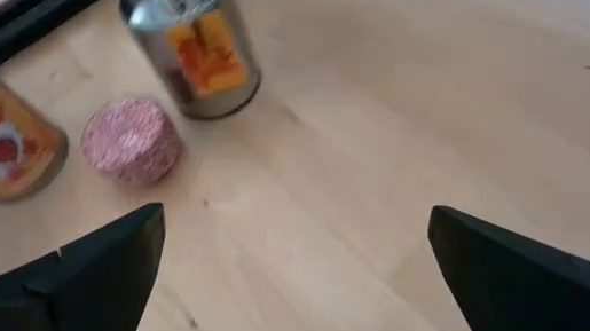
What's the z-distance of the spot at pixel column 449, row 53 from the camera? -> It's roughly 28.3 centimetres from the lens.
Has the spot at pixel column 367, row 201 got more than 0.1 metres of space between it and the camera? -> Yes.
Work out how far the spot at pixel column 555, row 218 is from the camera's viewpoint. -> It's about 21.3 centimetres away.
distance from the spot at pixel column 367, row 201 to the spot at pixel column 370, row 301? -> Just about 5.9 centimetres.
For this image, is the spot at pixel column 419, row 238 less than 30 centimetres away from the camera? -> Yes.
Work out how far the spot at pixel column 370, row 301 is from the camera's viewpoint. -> It's roughly 20.4 centimetres from the lens.
